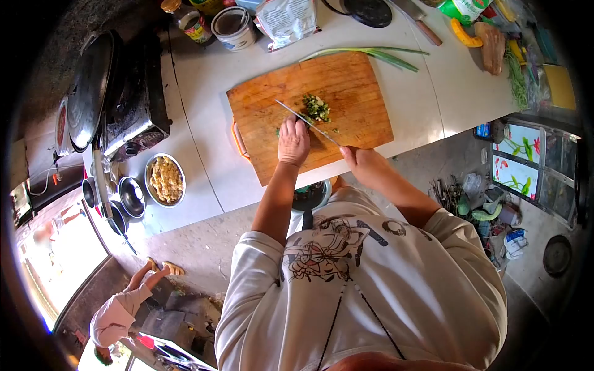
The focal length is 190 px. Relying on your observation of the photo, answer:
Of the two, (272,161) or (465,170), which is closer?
(272,161)

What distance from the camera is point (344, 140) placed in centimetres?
48.1

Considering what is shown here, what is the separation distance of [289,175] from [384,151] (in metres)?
0.306

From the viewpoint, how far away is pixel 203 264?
1.474m

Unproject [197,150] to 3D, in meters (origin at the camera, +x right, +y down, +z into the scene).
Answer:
(-0.300, -0.089, 0.487)

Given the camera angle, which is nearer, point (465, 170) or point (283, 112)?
point (283, 112)

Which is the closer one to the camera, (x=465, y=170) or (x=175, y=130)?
(x=175, y=130)

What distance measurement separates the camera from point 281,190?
1.308 ft

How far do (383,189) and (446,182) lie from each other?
1567 millimetres

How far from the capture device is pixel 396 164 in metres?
1.334

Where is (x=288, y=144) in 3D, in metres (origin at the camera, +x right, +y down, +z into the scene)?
(-0.030, -0.088, 0.445)

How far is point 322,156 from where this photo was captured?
0.495m

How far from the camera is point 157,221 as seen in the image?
1.797ft

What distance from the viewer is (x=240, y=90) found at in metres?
0.433

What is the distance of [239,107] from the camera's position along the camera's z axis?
445 millimetres

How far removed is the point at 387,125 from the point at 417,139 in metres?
0.141

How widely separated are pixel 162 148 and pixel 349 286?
590 millimetres

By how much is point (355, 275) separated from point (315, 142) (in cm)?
35.1

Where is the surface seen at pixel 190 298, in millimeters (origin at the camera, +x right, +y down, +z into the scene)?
(-1302, 1389, 1635)

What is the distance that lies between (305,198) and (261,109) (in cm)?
41.1

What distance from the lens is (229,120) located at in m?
0.471
